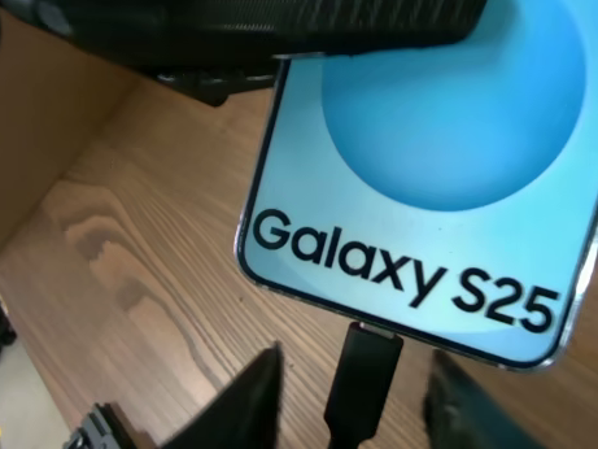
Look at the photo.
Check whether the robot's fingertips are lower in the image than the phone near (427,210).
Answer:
yes
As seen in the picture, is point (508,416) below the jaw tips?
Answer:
yes
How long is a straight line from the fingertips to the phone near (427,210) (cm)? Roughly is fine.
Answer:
4 cm
